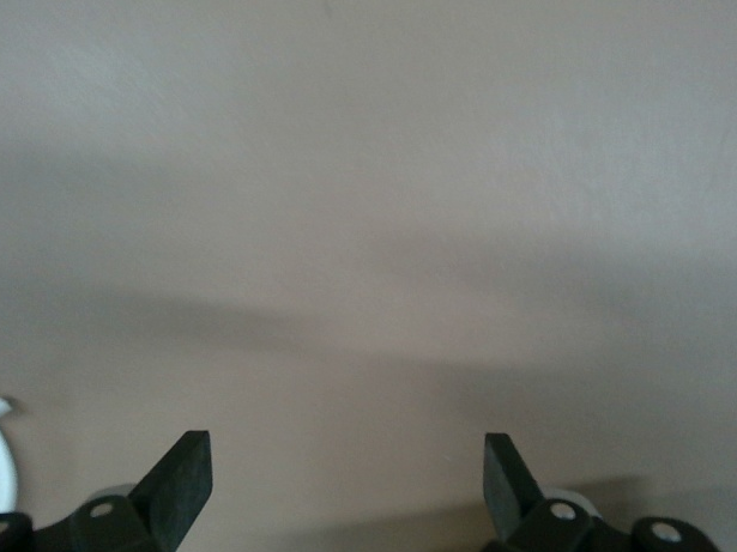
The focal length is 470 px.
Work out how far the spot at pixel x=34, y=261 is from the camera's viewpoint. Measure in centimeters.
approx. 27.3 cm
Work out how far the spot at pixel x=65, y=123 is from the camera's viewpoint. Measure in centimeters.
approx. 25.8 cm
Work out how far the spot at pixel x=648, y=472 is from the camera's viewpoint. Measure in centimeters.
approx. 32.6 cm
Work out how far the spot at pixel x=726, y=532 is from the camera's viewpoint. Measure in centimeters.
approx. 34.1 cm
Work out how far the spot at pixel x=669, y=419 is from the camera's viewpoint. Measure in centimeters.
approx. 31.7 cm
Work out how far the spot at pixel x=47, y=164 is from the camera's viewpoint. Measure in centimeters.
approx. 26.2 cm
